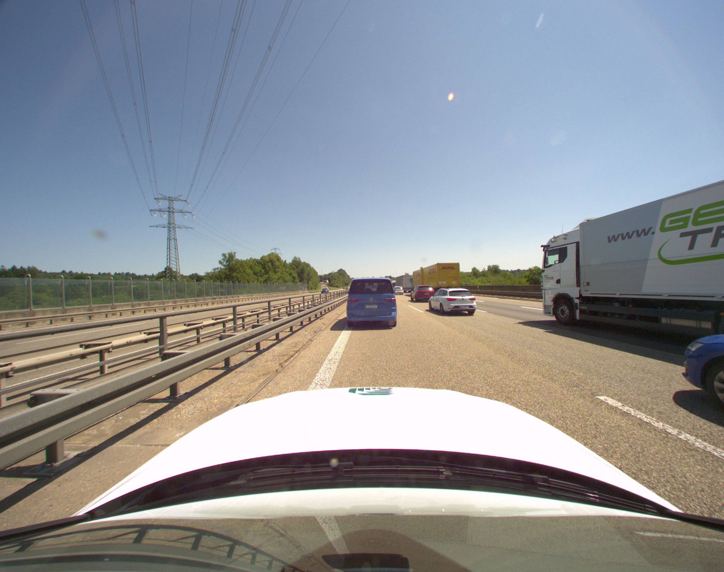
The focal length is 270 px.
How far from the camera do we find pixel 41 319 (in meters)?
18.8

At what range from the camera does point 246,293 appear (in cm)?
5334

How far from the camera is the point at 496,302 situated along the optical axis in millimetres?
24258

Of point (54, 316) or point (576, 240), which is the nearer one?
point (576, 240)

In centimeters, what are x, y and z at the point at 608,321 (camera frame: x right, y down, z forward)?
(741, 112, 832)

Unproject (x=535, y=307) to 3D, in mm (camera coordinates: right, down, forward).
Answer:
(10967, 1516, 17623)

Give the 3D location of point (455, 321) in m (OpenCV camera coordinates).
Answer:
(3.78, 1.58, 11.60)

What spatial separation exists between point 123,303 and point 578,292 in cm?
3547

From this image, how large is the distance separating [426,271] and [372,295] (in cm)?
2728

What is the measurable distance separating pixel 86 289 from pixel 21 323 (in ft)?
17.4

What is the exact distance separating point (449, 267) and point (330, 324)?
73.0 feet

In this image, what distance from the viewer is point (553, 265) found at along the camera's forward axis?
35.3ft

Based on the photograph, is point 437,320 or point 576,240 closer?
point 576,240

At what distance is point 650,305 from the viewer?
7967mm

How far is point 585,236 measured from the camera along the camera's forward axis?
9158 millimetres

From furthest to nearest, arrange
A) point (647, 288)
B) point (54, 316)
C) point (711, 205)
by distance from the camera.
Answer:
point (54, 316), point (647, 288), point (711, 205)

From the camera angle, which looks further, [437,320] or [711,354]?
[437,320]

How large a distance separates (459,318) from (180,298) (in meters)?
35.9

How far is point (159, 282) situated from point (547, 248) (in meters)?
37.4

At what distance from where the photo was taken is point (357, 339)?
7816 millimetres

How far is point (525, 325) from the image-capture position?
400 inches

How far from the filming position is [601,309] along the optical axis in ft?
28.2

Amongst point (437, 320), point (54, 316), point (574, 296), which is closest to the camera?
point (574, 296)
